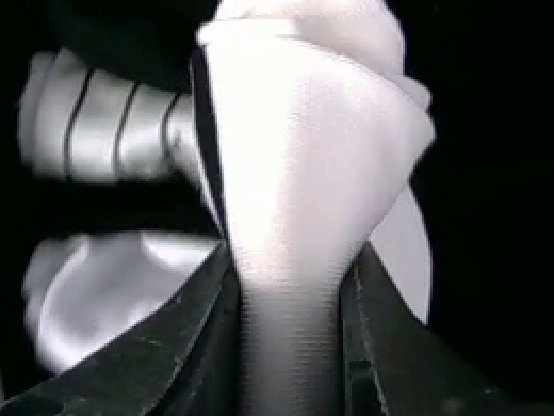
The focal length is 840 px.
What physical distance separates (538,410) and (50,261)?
22.7 cm

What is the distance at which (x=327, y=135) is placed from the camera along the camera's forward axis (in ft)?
0.43

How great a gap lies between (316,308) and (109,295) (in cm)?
15.0

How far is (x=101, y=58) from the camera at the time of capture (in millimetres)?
241

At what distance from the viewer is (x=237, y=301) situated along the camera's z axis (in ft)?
0.37

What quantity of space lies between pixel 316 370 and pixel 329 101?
53 mm

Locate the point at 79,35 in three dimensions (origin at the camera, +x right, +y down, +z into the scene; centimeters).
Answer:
(-5.6, -4.9, 23.8)

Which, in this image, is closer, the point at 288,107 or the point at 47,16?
the point at 288,107

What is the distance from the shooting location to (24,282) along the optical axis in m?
0.24

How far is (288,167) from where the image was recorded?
0.13 metres

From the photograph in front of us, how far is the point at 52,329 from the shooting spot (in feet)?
0.80

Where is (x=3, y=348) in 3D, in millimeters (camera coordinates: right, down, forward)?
(-75, 38, 238)

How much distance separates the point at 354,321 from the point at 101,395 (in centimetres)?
3.4

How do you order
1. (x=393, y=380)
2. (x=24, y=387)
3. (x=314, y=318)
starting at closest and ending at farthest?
1. (x=393, y=380)
2. (x=314, y=318)
3. (x=24, y=387)

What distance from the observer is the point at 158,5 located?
0.25 meters

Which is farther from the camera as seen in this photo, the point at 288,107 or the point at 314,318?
the point at 288,107

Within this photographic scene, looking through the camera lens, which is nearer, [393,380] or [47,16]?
[393,380]

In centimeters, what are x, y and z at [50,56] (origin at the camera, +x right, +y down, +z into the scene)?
(-6.9, -4.6, 25.6)

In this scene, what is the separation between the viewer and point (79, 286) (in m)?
0.25

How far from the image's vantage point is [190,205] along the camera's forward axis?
0.25 meters

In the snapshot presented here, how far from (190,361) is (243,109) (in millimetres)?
53

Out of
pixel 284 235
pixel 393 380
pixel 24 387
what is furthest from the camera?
pixel 24 387
